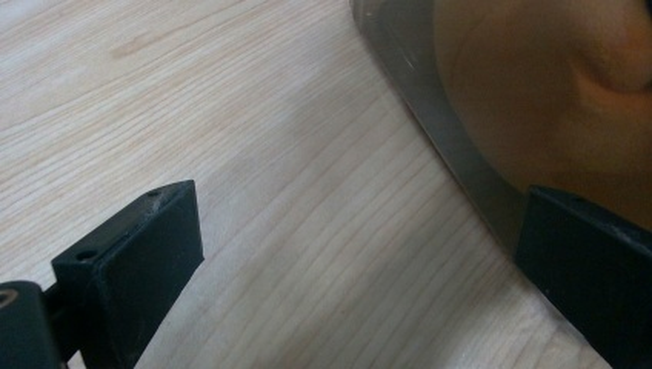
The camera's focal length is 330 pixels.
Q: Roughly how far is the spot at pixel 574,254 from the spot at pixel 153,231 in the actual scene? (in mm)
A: I get 93mm.
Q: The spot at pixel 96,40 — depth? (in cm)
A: Roughly 15.8cm from the viewpoint.
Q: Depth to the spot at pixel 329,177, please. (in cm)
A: It's roughly 13.9cm from the lens.
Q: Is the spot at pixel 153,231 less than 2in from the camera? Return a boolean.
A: false
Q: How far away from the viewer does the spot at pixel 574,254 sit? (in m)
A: Maybe 0.074m.
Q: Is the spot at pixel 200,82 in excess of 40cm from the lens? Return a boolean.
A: false
